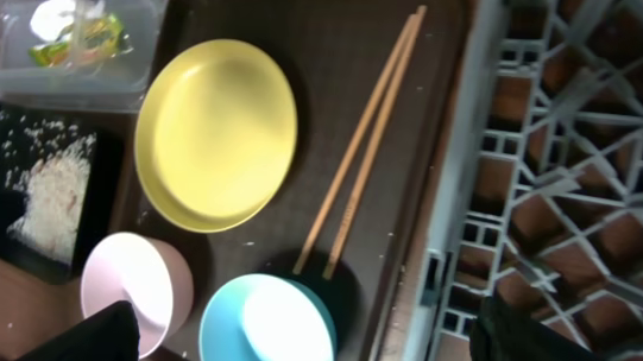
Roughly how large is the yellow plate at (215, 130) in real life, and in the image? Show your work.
Physical span ≈ 18.7 cm
Opposite edges: (185, 228), (246, 43)
Span in pixels = √((246 − 185)² + (228 − 43)²) = 195 px
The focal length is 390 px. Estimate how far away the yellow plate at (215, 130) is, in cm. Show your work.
Distance = focal length × physical span / span in pixels = 390 × 18.7 / 195 = 37.4 cm
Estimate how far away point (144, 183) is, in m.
0.395
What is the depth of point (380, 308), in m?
0.313
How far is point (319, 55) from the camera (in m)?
0.347
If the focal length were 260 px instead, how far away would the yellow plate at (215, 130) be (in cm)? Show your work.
Distance = focal length × physical span / span in pixels = 260 × 18.7 / 195 = 24.9 cm
